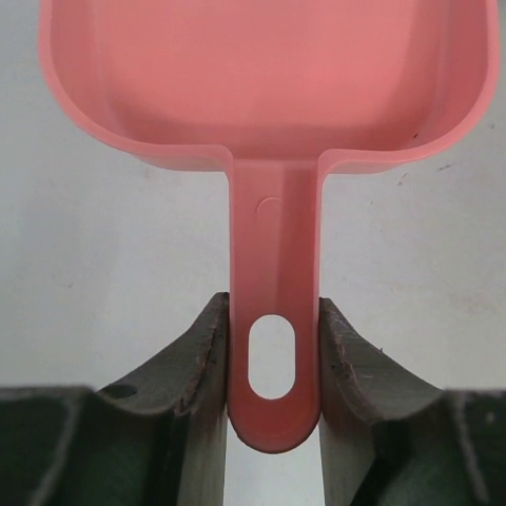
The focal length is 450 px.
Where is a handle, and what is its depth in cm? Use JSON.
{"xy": [274, 187], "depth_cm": 12.7}
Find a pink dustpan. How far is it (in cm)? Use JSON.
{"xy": [274, 92], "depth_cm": 15.9}
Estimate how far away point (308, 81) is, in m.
0.159
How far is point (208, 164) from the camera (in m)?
0.128
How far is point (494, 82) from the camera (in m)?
0.139
